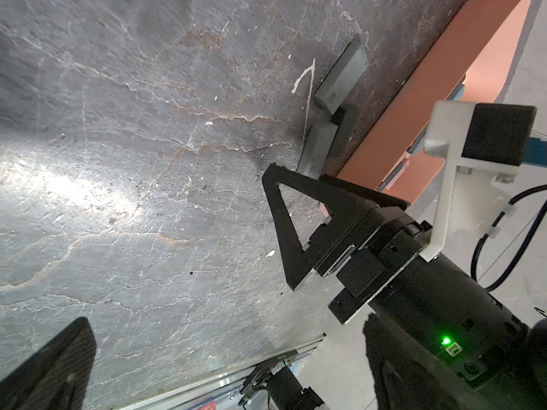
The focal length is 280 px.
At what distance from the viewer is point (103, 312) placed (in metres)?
0.184

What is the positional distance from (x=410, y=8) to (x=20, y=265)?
31.2cm

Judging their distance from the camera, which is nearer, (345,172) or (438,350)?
(438,350)

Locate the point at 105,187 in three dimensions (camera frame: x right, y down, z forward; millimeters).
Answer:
(-87, -8, 132)

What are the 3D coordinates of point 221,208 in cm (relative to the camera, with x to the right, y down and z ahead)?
(-4.1, 0.2, 20.8)

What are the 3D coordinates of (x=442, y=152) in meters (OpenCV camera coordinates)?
(0.101, -0.032, 0.187)

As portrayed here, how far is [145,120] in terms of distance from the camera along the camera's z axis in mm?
127

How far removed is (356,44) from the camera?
0.199 meters

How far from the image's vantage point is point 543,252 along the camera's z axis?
76.2 cm

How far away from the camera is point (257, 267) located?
1.014 ft

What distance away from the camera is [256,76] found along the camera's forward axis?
0.524ft

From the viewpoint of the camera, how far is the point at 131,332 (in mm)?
220

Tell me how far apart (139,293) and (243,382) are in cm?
43.3

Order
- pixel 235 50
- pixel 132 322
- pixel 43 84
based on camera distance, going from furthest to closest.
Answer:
pixel 132 322, pixel 235 50, pixel 43 84

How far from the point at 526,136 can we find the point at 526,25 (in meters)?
0.464

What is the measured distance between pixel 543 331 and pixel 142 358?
27.7 centimetres

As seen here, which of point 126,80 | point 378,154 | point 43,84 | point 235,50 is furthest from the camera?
point 378,154

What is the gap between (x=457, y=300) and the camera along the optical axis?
0.561 ft

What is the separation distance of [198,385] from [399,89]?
427mm

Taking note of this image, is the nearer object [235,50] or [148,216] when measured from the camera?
[235,50]

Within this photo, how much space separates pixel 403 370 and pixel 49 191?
14.7 cm

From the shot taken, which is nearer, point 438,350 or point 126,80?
point 126,80

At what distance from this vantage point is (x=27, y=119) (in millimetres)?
92
